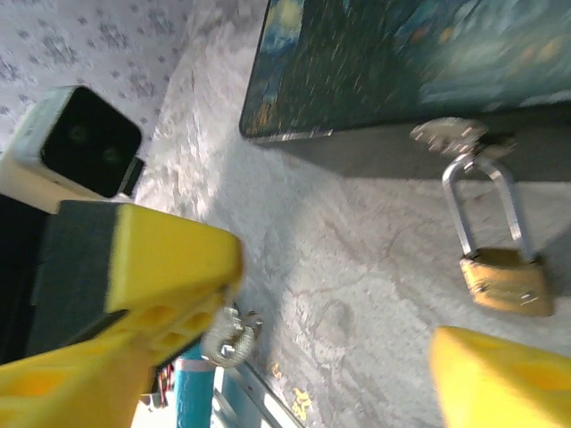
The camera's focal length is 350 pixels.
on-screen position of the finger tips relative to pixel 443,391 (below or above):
above
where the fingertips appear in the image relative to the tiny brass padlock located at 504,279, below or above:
below
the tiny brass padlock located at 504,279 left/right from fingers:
0.086m to the right
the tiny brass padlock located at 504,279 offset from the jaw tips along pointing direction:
0.044m
